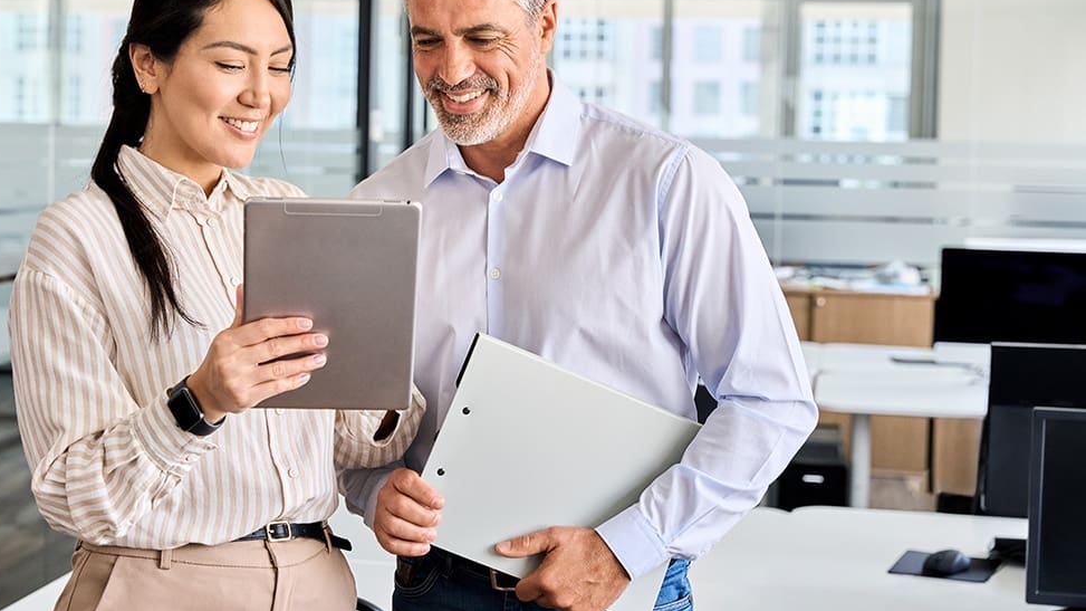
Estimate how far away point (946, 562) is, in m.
2.826
